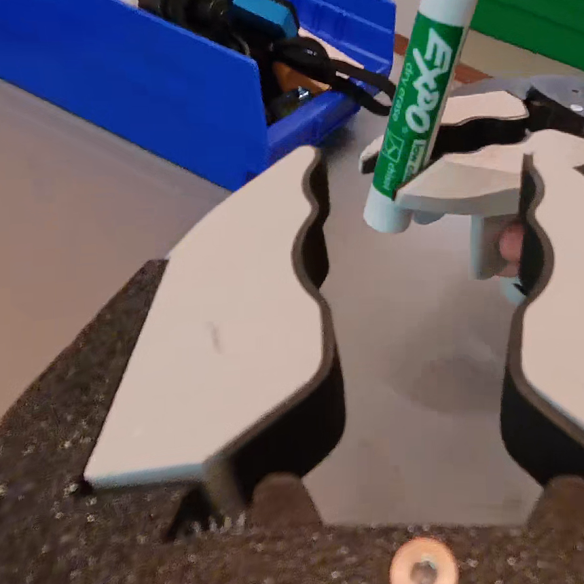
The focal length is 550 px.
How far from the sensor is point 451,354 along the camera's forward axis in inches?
12.23

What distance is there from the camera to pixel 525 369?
0.070 metres

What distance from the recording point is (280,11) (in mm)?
389

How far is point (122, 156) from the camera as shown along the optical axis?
0.390m

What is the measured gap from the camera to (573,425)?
0.063m

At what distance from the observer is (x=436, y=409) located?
286mm

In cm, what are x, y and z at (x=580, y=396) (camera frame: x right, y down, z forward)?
(3.6, 1.3, 6.6)

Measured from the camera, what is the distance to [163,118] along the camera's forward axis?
0.366 m

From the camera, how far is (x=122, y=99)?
374mm

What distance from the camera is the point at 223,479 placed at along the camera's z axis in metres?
0.070
